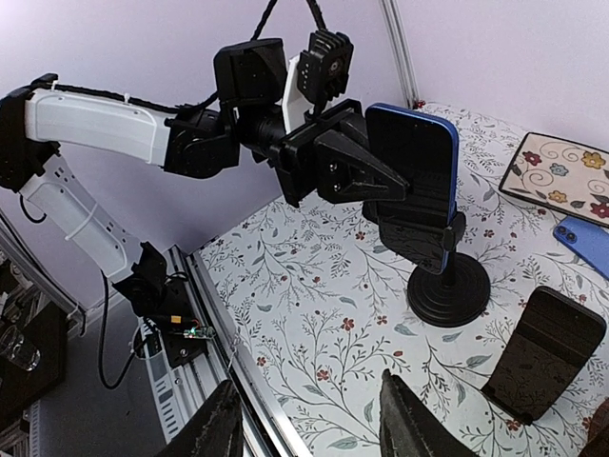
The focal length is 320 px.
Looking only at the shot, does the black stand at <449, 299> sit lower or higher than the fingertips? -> higher
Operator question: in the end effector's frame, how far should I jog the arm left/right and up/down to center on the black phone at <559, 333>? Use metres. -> 0.195m right, 0.068m down
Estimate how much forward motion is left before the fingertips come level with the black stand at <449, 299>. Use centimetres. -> about 23.3cm
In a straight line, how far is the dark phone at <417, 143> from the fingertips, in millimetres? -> about 165mm
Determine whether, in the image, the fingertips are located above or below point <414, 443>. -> above
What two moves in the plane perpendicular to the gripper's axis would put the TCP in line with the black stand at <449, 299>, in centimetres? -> 17.8cm right, 15.2cm down
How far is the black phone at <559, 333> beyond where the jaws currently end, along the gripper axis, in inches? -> about 2.9in
